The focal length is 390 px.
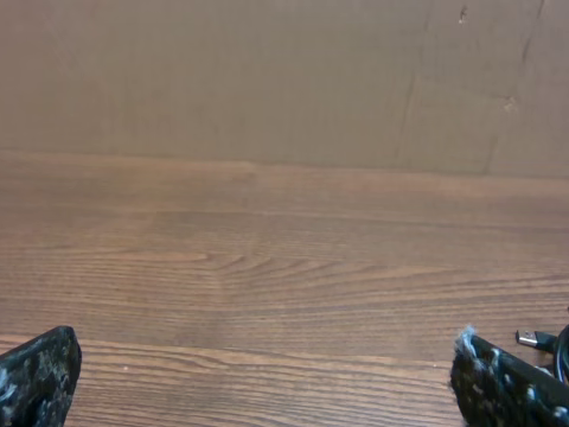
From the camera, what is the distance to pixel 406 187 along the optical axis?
566 mm

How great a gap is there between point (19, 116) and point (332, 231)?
53.2cm

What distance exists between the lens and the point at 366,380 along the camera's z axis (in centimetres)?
28.2

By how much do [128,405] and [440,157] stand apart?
1.798 feet

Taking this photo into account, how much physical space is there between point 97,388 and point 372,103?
49.7 cm

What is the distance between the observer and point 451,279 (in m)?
0.389

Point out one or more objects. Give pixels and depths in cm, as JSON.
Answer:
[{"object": "cardboard wall", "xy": [245, 71], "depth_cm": 55.6}]

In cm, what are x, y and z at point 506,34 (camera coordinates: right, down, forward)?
(30.2, -24.3, 53.0)

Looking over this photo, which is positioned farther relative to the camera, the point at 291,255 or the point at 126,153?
the point at 126,153

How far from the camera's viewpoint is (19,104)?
58.8 centimetres

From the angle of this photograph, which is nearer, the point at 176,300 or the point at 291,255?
the point at 176,300

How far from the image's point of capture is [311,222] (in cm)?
47.0

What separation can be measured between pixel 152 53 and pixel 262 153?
0.216 meters

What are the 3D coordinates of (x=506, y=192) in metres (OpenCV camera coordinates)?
(0.322, -0.030, 0.567)

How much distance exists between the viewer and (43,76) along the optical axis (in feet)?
1.851

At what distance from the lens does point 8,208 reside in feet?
1.517

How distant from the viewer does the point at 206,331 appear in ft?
1.025

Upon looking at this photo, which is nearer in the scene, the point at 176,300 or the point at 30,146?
the point at 176,300
